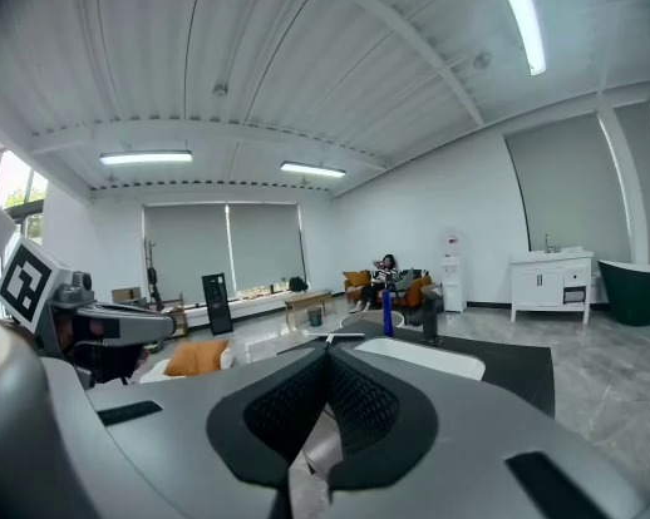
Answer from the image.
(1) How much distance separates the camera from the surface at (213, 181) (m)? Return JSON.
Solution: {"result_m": 3.221}
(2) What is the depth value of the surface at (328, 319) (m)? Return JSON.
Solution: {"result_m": 3.166}
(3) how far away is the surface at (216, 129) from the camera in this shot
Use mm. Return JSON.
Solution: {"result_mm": 1768}
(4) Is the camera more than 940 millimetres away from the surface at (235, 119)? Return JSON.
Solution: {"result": true}
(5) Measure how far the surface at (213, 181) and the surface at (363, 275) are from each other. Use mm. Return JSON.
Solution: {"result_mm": 3573}
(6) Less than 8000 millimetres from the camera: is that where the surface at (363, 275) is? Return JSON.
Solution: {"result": true}
